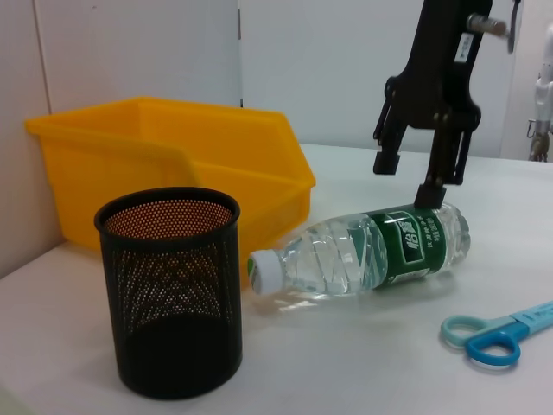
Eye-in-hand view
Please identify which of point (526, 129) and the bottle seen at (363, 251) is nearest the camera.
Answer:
bottle seen at (363, 251)
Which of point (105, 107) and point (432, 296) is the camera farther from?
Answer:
point (105, 107)
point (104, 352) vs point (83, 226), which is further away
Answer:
point (83, 226)
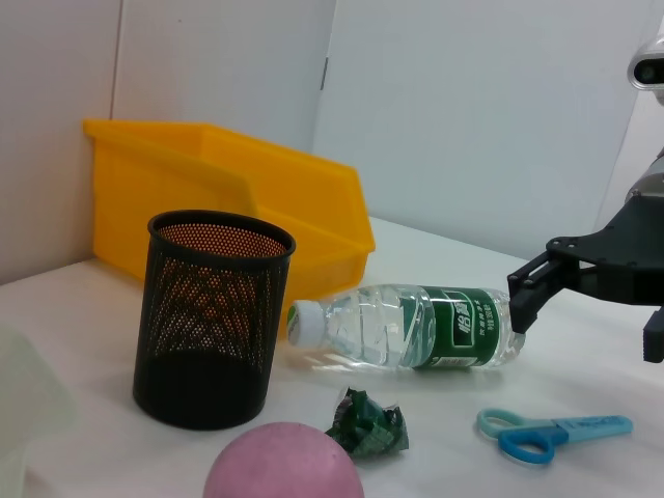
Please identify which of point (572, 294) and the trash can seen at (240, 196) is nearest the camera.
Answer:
trash can seen at (240, 196)
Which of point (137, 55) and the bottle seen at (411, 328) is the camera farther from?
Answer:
point (137, 55)
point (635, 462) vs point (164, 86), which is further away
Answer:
point (164, 86)
